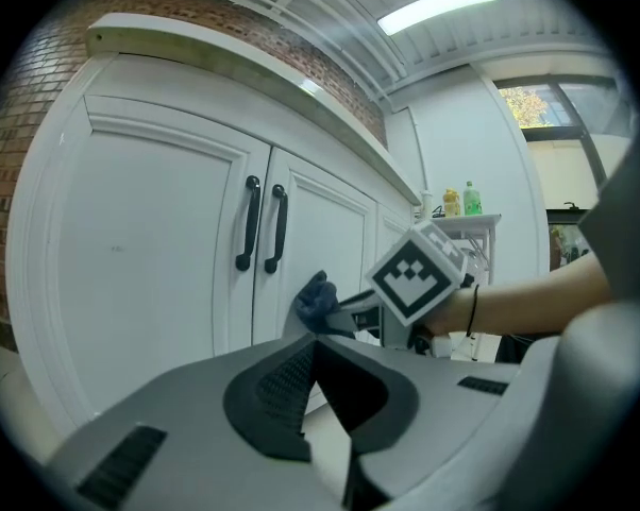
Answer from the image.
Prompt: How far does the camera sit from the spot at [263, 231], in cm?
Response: 21.1

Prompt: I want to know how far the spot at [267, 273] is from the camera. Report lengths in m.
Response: 0.216

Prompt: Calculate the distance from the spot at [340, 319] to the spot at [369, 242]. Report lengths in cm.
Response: 23.9

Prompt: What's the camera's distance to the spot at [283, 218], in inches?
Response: 8.1

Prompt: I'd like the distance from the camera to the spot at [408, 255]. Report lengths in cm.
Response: 12.7

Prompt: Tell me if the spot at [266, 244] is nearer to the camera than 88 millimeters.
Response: No.

